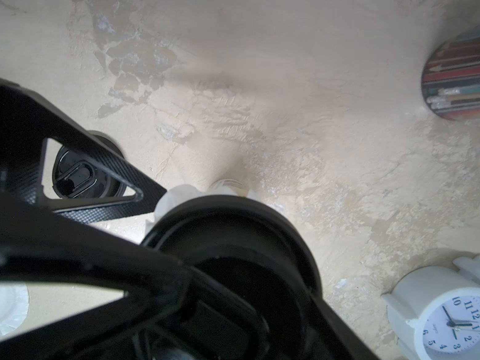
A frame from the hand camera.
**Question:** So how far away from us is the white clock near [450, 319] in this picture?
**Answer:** About 9.5 inches

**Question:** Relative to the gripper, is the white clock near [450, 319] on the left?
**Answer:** No

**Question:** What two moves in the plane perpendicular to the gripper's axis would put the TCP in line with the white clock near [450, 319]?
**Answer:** 10.4 inches right, 6.0 inches down

